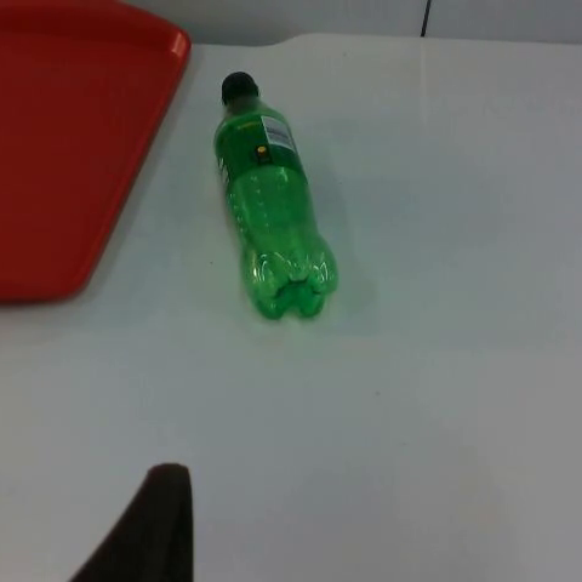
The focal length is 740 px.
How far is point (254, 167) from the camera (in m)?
0.51
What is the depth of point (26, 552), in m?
0.40
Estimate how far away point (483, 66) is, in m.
0.68
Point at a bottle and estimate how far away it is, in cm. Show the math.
Pixel: (289, 263)
Endpoints: (229, 209), (306, 183)
Apparent span = √((306 - 229)² + (209 - 183)²) = 81 px
True span ≈ 5.6 cm
Distance from the camera = focal length × true span / apparent span = 740 × 5.6 / 81 = 51.2 cm
